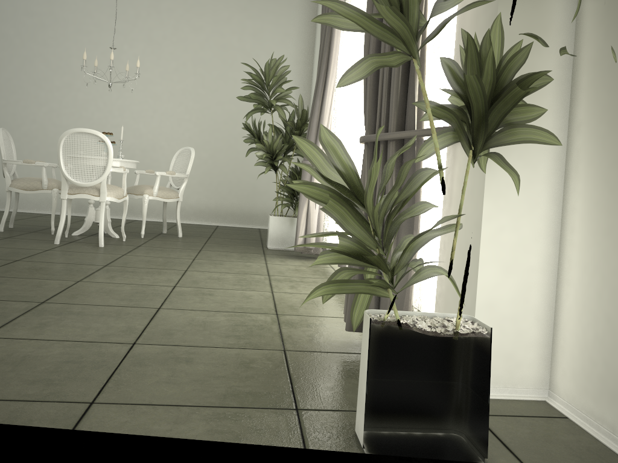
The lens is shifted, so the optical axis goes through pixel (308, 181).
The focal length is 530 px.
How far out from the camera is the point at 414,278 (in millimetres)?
1521

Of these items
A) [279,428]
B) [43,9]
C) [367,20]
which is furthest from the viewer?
[43,9]

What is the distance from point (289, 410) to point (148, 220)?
673 cm

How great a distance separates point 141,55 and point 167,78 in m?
0.51

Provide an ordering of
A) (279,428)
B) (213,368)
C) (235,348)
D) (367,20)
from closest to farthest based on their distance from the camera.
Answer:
1. (279,428)
2. (367,20)
3. (213,368)
4. (235,348)

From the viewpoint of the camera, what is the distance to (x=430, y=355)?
1575mm

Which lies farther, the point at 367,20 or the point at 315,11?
the point at 315,11

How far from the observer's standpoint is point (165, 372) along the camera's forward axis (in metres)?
1.88

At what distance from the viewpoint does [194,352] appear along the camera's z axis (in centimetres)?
212

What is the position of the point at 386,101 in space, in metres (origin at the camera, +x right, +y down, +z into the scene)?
(0.34, -0.35, 2.36)

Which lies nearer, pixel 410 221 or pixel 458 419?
pixel 458 419

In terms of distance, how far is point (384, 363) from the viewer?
1560 millimetres

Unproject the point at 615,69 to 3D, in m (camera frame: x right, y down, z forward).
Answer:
(0.98, -0.36, 1.71)

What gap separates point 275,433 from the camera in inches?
58.7

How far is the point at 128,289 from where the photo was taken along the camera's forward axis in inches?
125

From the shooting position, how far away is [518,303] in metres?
1.92

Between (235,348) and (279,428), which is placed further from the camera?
(235,348)

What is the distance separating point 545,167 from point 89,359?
1.81 meters

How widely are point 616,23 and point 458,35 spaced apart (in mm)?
669

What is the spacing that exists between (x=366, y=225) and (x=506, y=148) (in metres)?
0.69

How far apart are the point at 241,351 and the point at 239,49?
6608mm

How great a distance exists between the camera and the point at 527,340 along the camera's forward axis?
6.32 ft

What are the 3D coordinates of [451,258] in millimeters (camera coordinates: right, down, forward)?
(393, 213, 1467)
